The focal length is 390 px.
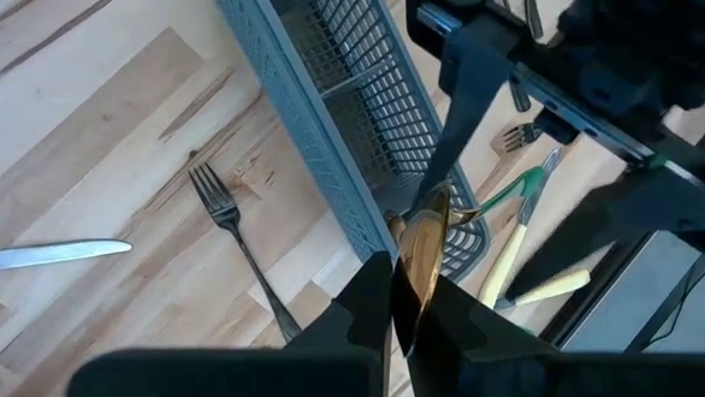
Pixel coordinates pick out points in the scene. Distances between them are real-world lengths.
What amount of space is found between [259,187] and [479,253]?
216 millimetres

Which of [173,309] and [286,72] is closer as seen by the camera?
[286,72]

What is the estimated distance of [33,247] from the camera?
13.53 inches

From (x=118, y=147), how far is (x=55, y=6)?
12.4cm

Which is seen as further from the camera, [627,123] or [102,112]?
[102,112]

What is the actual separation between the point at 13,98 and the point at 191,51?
5.86 inches

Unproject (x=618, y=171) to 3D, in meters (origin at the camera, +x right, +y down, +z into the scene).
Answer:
(0.344, -0.035, 0.496)

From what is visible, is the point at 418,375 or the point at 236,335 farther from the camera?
the point at 236,335

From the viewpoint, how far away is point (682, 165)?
0.496ft

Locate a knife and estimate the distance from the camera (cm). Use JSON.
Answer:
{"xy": [48, 255], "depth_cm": 34.5}

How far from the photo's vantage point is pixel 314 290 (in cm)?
40.9

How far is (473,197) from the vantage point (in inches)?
11.78

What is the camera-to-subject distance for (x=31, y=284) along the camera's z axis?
0.35 m

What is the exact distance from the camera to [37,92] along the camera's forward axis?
1.101 feet

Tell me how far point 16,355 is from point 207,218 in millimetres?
201

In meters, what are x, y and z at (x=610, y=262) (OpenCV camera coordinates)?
(0.331, 0.083, 0.492)

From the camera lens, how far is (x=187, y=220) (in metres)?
0.37

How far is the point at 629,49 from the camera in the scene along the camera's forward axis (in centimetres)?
14.9

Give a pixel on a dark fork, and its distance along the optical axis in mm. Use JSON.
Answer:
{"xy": [236, 233], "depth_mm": 382}
